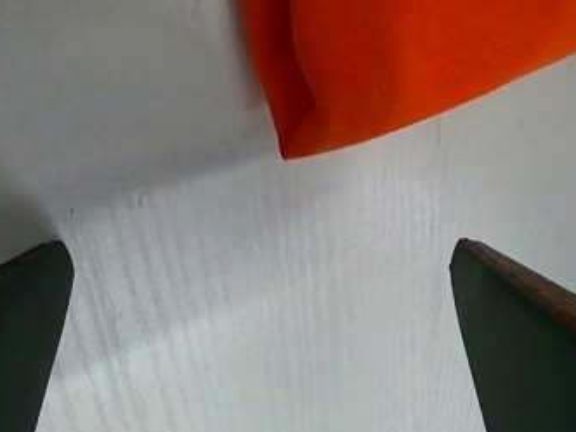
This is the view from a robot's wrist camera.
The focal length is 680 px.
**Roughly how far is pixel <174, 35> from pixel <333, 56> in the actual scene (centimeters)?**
3.4 centimeters

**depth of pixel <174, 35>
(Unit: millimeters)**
136 millimeters

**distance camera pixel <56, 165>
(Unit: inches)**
5.4 inches

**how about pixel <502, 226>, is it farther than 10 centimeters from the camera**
yes

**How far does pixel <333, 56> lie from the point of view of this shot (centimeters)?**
14.4 centimeters

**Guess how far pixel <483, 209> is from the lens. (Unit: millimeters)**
223 millimeters

